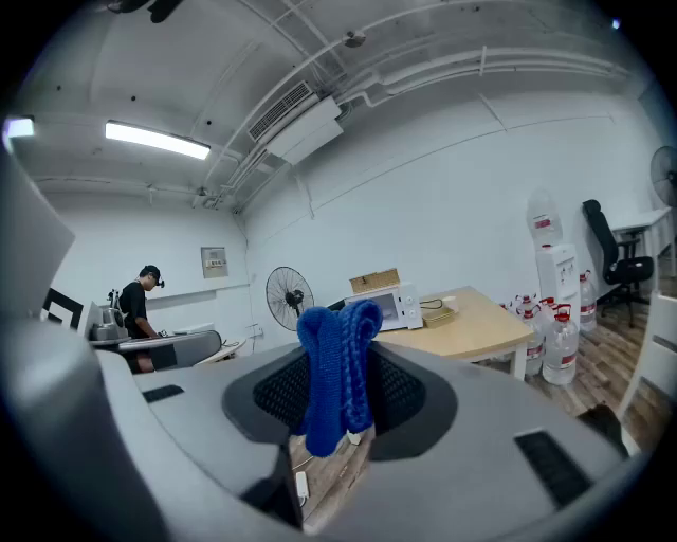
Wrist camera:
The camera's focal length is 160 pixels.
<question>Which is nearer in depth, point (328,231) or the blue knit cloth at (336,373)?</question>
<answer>The blue knit cloth at (336,373).</answer>
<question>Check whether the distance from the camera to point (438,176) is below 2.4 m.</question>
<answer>Yes</answer>
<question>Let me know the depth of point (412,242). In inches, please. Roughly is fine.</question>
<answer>About 64 in from the camera.</answer>
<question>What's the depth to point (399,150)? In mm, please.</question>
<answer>1610 mm, roughly.</answer>
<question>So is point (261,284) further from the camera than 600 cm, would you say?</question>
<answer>No</answer>
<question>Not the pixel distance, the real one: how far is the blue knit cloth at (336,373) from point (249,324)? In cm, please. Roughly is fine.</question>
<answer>I'd say 348 cm.</answer>
